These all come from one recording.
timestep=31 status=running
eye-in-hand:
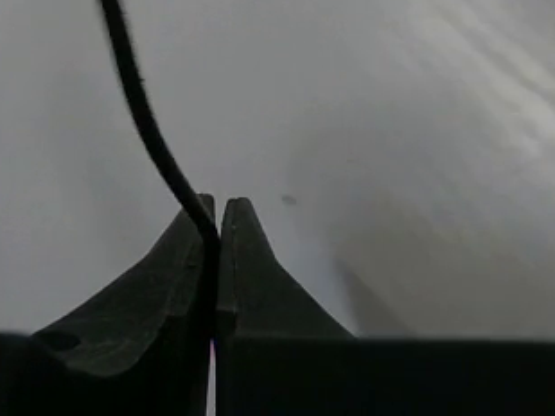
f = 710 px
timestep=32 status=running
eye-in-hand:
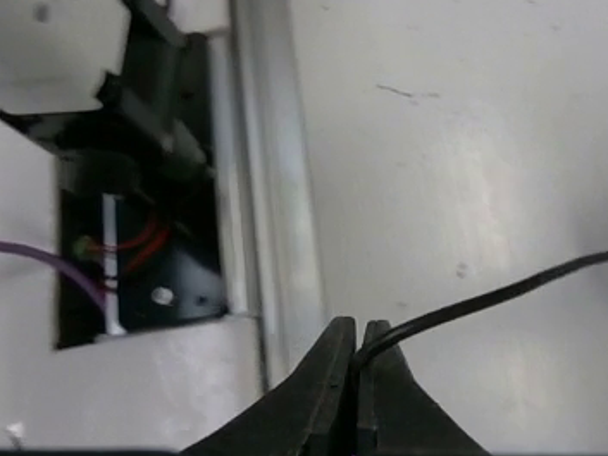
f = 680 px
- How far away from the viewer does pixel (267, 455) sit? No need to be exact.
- 8 centimetres
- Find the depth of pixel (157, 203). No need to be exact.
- 43 centimetres
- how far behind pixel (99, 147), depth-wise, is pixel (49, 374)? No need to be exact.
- 10 centimetres
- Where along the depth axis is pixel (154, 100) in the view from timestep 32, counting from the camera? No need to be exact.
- 33 centimetres
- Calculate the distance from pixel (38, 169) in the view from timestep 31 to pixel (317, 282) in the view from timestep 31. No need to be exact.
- 11 centimetres
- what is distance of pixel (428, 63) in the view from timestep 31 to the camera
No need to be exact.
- 16 centimetres
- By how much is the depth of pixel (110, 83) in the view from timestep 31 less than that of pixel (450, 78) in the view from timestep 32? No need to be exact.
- 21 centimetres
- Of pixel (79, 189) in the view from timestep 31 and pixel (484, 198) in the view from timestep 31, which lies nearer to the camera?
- pixel (484, 198) in the view from timestep 31
